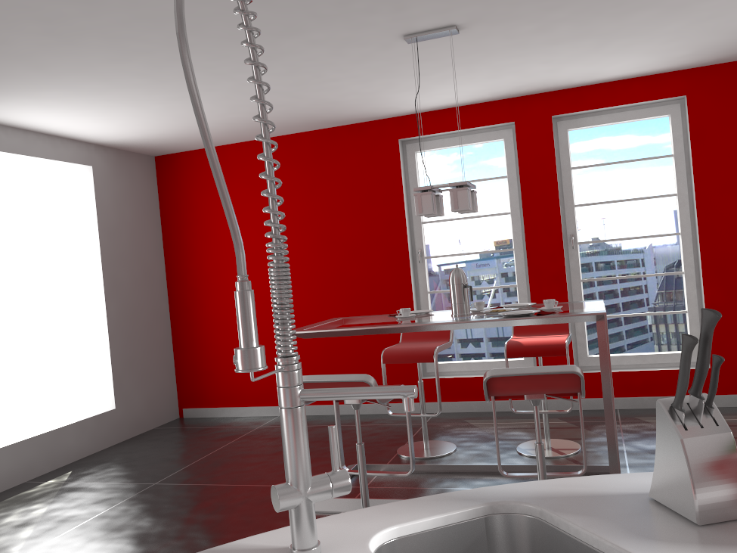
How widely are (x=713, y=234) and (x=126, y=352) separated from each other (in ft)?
16.3

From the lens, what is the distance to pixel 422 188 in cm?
368

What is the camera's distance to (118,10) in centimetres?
309

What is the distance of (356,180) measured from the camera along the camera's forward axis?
5985mm

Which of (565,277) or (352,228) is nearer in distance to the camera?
(565,277)

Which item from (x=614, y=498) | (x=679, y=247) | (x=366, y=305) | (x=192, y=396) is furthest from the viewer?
(x=192, y=396)

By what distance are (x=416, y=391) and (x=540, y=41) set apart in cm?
365

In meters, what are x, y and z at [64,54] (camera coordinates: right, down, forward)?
(-1.63, -1.19, 3.60)

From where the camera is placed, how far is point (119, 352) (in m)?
5.92

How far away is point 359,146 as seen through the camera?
5.96 metres

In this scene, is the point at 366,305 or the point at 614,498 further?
the point at 366,305

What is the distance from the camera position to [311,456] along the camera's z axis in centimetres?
483

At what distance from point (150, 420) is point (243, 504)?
2.65 metres

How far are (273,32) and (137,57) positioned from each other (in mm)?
819

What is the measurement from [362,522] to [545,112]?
4857 millimetres

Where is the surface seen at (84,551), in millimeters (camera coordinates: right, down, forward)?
(-1460, 1409, 3461)

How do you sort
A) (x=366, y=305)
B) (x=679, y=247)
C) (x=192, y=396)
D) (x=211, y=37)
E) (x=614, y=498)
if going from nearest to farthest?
(x=614, y=498) → (x=211, y=37) → (x=679, y=247) → (x=366, y=305) → (x=192, y=396)

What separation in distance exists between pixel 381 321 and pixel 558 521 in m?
2.77

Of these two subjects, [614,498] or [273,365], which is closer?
[614,498]

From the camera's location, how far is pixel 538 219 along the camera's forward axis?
5.50 meters

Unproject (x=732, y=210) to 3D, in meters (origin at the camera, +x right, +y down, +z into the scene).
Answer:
(2.75, -0.50, 5.05)

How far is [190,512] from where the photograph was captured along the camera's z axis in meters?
3.89

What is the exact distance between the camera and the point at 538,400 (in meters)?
2.89
